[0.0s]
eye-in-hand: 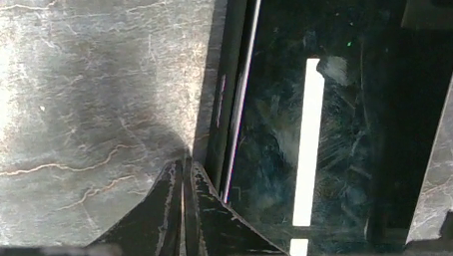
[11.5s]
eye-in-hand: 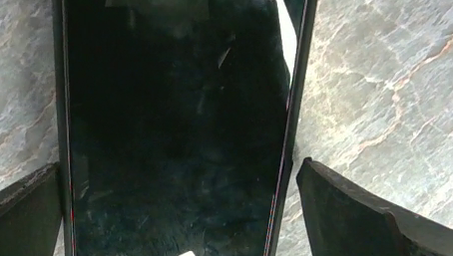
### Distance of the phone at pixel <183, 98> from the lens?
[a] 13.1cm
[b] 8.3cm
[a] 13.1cm

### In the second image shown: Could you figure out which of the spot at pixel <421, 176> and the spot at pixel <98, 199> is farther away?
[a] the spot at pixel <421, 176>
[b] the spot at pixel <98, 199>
[a] the spot at pixel <421, 176>

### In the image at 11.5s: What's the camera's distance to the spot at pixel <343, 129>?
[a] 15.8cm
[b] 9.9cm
[a] 15.8cm

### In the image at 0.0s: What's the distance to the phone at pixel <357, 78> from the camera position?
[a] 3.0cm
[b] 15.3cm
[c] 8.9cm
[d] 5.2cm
[b] 15.3cm

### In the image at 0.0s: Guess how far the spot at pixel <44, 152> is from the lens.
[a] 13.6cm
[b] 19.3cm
[a] 13.6cm

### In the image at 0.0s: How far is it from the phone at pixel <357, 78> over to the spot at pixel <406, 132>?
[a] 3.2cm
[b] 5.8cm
[a] 3.2cm

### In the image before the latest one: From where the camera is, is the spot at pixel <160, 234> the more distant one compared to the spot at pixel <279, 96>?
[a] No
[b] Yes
[a] No

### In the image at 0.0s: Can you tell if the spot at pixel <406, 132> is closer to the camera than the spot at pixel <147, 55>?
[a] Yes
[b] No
[b] No

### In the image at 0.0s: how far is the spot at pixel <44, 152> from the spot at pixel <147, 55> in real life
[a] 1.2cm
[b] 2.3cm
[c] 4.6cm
[c] 4.6cm

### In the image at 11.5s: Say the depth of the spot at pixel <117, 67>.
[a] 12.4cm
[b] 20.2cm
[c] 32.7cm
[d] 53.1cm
[a] 12.4cm

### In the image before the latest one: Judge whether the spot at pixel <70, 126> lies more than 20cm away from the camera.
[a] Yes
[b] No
[b] No

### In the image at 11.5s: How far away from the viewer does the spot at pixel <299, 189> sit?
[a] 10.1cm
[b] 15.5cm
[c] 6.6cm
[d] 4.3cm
[b] 15.5cm

